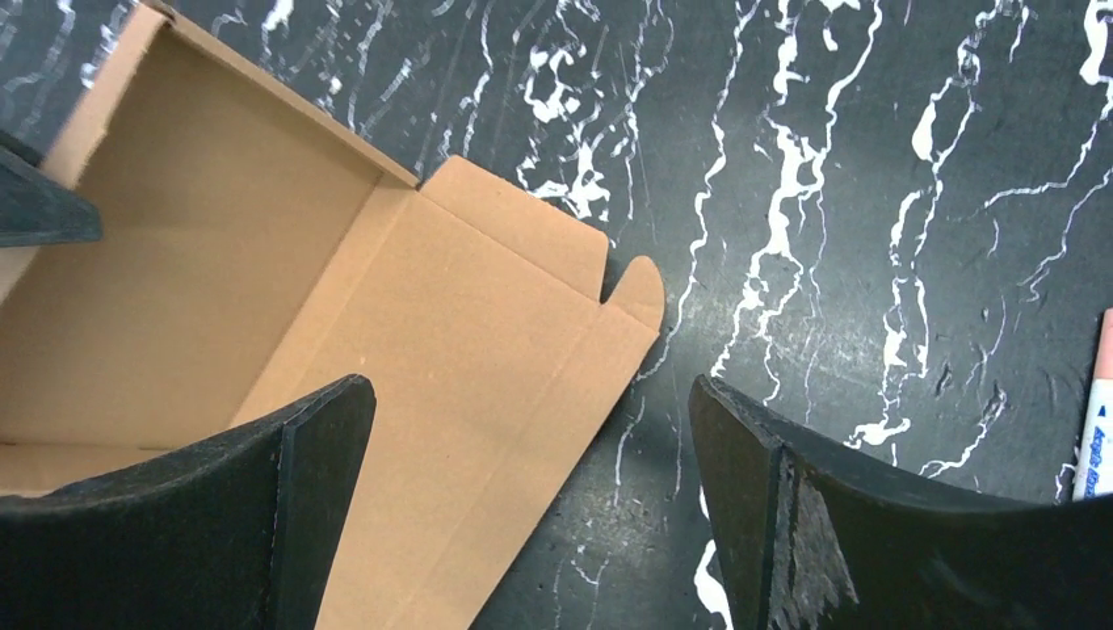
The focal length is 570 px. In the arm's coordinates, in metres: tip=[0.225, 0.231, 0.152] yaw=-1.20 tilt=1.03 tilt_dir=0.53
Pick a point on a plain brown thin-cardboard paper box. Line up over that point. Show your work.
Plain brown thin-cardboard paper box: pixel (284, 272)
Going straight down, the gripper lands at: (610, 393)
Gap right in the image ~ -0.168 m
Gap up in the image ~ 0.065 m
Image right, in the arm's axes = (cos(yaw), sin(yaw)) = (cos(-1.20), sin(-1.20)) = (0.362, -0.932)
Image up, in the arm's axes = (-sin(yaw), cos(yaw)) = (0.932, 0.362)
Move = gap right * image right + gap up * image up = -0.168 * (0.362, -0.932) + 0.065 * (0.932, 0.362) = (0.000, 0.180) m
New position = tip + move = (0.225, 0.231) + (0.000, 0.180) = (0.225, 0.411) m
Distance to move = sqrt(0.000**2 + 0.180**2) = 0.180 m
Lined up already (within 0.02 m)? 0.180 >= 0.02, so no
